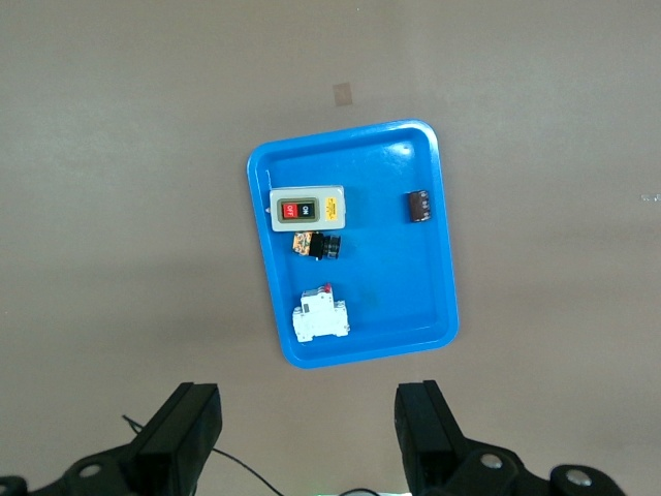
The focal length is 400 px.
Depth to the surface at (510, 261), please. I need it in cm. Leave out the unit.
60.5
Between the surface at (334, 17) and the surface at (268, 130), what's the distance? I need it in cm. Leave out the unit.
17.8
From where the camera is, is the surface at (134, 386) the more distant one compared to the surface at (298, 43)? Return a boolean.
true
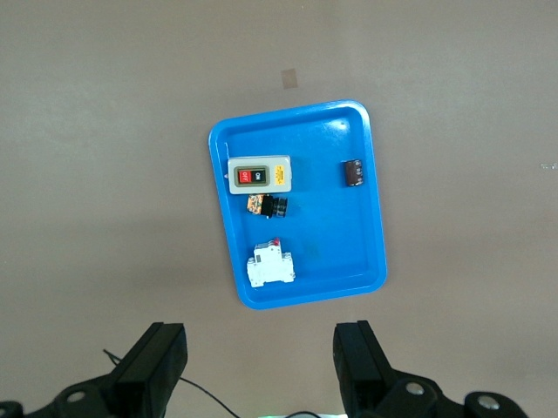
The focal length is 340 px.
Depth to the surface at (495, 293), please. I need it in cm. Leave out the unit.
63.2
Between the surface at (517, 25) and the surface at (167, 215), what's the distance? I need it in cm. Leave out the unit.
66.7
